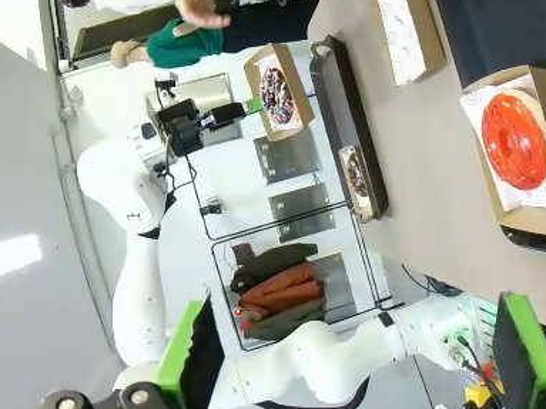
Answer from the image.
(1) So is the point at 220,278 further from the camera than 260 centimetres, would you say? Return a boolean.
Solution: true
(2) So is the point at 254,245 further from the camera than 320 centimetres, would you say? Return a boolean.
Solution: true
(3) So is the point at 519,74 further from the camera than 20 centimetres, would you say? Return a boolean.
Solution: true
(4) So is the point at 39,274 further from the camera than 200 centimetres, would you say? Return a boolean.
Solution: true
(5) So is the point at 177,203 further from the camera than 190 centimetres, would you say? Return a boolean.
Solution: true
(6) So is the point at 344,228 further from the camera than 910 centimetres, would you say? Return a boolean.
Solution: false
